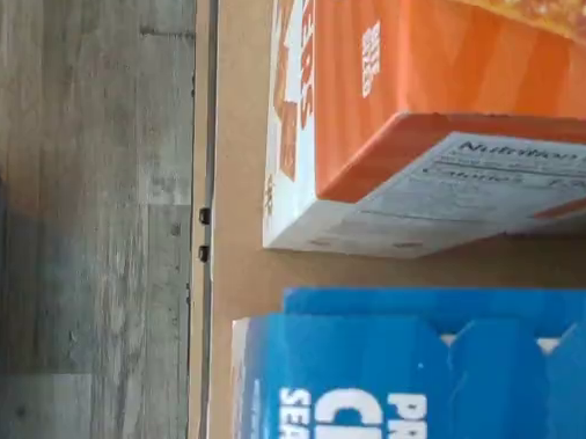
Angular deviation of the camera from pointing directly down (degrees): 10
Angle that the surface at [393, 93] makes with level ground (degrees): 82
